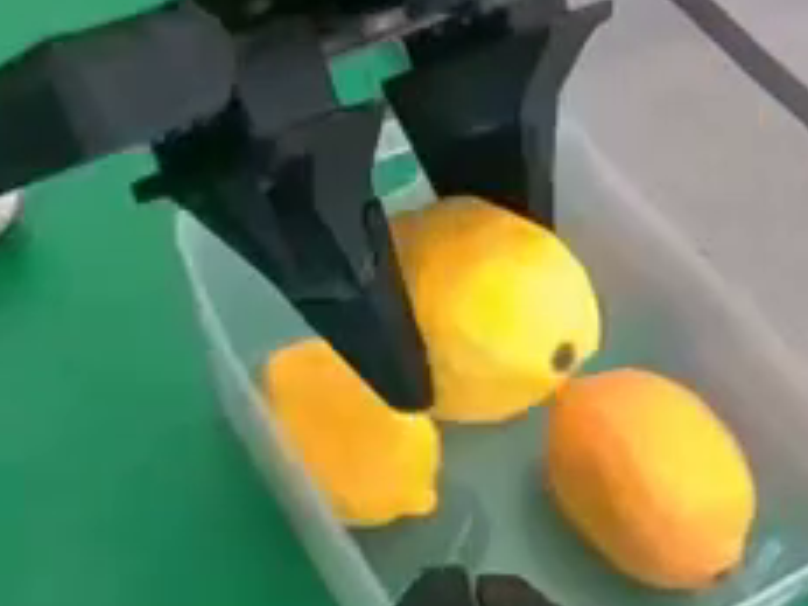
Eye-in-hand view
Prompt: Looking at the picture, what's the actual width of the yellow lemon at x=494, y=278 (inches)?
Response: 2 inches.

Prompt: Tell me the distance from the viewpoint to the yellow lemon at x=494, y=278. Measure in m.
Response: 0.27 meters.

